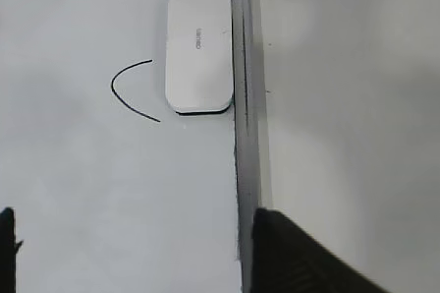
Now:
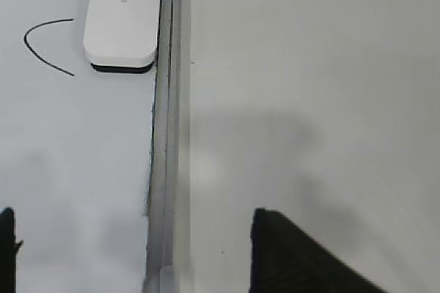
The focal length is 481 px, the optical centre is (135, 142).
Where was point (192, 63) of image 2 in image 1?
[267, 94]
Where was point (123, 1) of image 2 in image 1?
[197, 47]
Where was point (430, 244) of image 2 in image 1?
out of view
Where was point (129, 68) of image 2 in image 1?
[209, 112]
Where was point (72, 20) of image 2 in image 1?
[151, 61]
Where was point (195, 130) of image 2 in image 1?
[276, 167]
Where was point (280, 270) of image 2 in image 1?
on the gripper
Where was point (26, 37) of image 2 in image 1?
[112, 85]
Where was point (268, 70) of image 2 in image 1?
[344, 95]
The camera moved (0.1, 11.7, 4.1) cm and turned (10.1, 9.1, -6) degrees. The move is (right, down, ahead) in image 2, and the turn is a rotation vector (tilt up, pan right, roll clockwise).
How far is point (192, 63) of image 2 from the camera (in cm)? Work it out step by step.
Match in image 1: (267, 94)
Lens distortion: small
Without the rotation = (267, 94) rotated by (-10.1, -9.1, 6) degrees = (187, 189)
Shift in y = 189 - 63 = 126 px
Pixels from centre = 189 - 142 = 47 px
Depth = (focal length * move down - pixels from centre * move ahead) / shift = (481 * 11.7 - 47 * 4.1) / 126 = (5627.7 - 192.7) / 126 = 5435 / 126 = 43.1 cm
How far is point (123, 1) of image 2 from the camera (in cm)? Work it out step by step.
Match in image 1: (197, 47)
Lens distortion: small
Without the rotation = (197, 47) rotated by (-10.1, -9.1, 6) degrees = (125, 136)
Shift in y = 136 - 1 = 135 px
Pixels from centre = 136 - 142 = -6 px
Depth = (focal length * move down - pixels from centre * move ahead) / shift = (481 * 11.7 - (-6) * 4.1) / 135 = (5627.7 - (-24.6)) / 135 = 5652.3 / 135 = 41.9 cm
